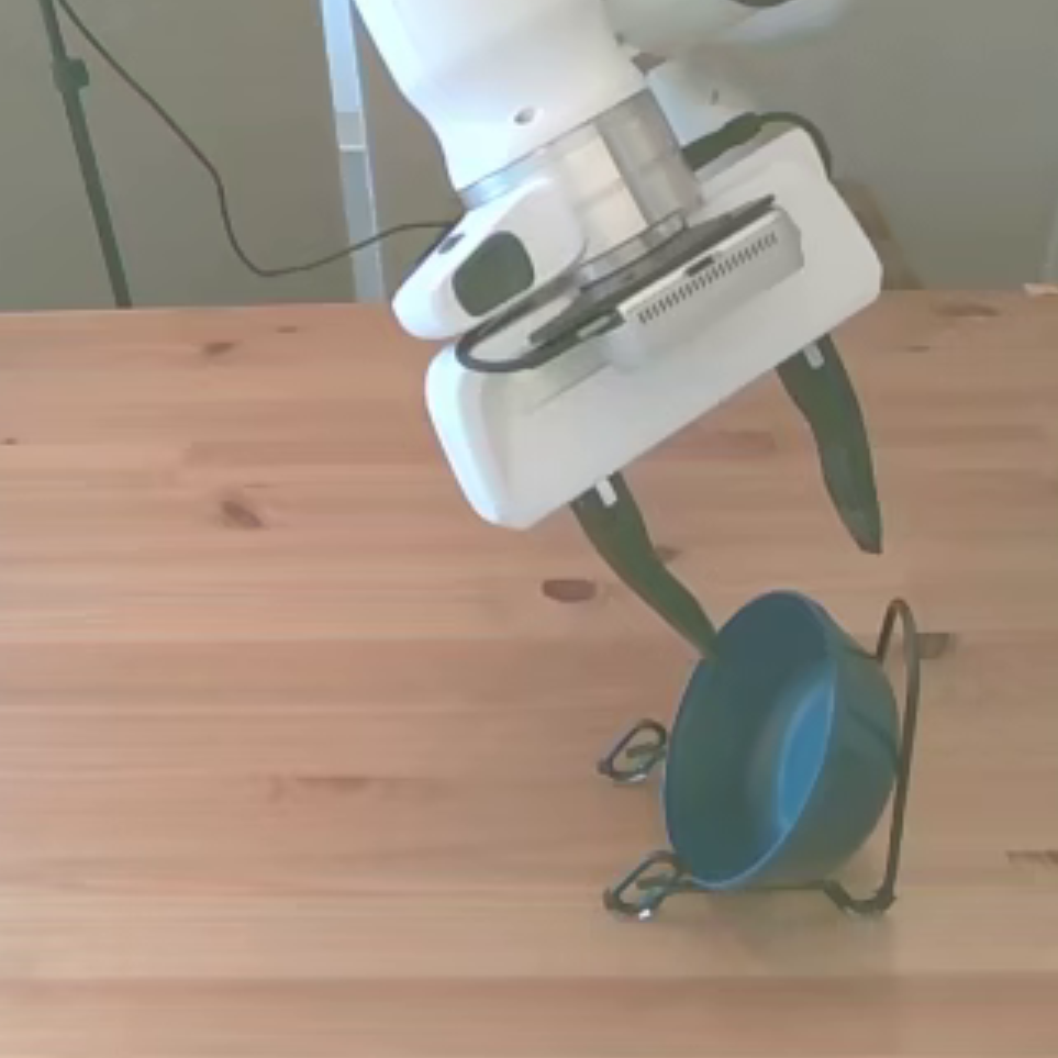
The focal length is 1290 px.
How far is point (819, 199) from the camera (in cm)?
53.4
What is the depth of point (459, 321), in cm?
47.6
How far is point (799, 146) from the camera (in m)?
0.547
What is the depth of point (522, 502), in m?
0.500
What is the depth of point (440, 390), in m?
0.491
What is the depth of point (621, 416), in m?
0.511
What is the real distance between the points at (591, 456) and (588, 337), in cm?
4.7
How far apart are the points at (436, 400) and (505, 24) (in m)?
0.142
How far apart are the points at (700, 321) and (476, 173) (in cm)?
10.9
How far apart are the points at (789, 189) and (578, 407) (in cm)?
12.7
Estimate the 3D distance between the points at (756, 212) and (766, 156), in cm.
2.4
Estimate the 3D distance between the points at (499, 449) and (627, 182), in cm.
11.2
